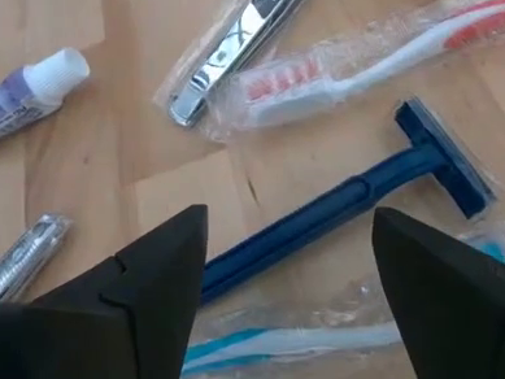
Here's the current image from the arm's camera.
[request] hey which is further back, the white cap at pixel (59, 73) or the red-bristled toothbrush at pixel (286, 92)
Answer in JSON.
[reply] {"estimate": "white cap"}
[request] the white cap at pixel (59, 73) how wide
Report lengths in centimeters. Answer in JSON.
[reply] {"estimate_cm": 1.7}
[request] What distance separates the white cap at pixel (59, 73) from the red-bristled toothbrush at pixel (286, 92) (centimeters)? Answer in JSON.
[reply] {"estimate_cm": 9.9}
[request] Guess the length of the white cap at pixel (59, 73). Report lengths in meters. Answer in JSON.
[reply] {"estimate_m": 0.025}
